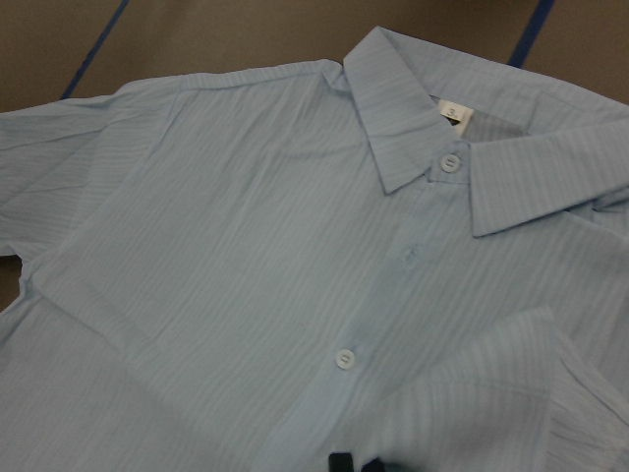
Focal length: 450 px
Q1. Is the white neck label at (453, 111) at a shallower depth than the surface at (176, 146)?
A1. yes

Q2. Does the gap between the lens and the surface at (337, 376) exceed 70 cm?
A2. no

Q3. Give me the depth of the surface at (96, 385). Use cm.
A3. 34.6 cm

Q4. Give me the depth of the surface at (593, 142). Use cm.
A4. 28.0 cm

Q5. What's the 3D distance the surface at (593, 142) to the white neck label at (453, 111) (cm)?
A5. 9.0 cm

